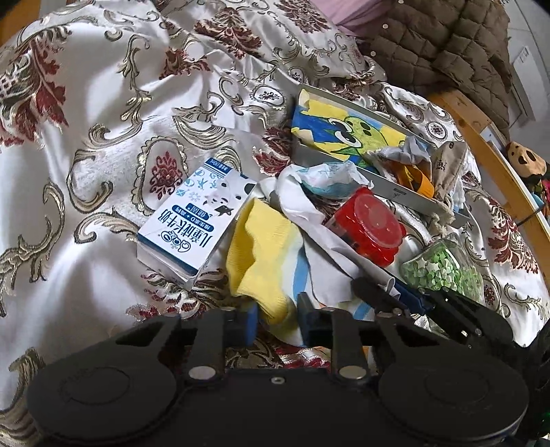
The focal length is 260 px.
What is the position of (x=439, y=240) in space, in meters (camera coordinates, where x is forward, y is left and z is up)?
(0.315, -0.228, -0.006)

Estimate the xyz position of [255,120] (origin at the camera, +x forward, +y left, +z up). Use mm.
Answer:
(366, 37, 178)

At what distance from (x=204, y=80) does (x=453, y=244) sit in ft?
1.46

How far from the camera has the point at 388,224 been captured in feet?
0.89

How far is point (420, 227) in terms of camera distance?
383 mm

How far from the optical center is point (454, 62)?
55.2 centimetres

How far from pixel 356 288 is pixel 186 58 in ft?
1.55

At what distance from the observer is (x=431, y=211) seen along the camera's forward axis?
0.38 m

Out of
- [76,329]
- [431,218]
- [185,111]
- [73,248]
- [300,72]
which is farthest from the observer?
[300,72]

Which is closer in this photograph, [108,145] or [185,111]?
[108,145]

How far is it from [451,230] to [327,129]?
1.047ft

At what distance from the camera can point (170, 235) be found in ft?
0.56

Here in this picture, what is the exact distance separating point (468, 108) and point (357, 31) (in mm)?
647

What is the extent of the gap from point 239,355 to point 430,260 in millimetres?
285

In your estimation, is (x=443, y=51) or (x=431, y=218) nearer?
(x=431, y=218)

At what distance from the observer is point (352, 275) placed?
0.21 m

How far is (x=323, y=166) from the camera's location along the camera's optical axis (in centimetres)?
31.5

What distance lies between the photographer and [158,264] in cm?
16.9

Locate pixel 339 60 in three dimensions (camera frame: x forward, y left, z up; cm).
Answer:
(57.4, -16.6, 48.8)

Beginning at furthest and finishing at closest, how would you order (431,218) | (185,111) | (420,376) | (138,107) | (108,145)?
(431,218) > (185,111) > (138,107) > (108,145) > (420,376)

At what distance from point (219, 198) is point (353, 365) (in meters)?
0.18

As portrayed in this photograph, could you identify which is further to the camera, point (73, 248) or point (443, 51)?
point (443, 51)

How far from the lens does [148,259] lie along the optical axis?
168 millimetres
